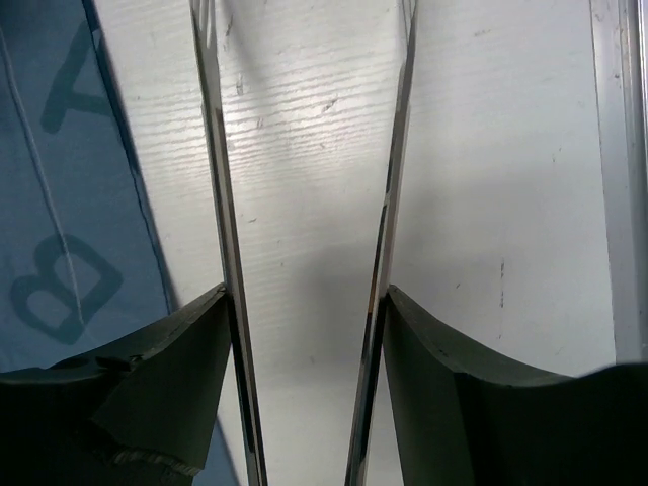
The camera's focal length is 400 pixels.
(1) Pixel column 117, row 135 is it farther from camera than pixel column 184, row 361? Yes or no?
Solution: Yes
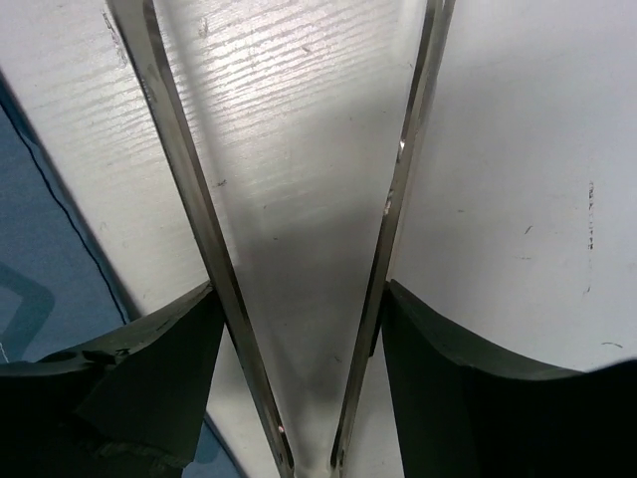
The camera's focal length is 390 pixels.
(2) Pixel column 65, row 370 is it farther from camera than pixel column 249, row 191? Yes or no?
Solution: No
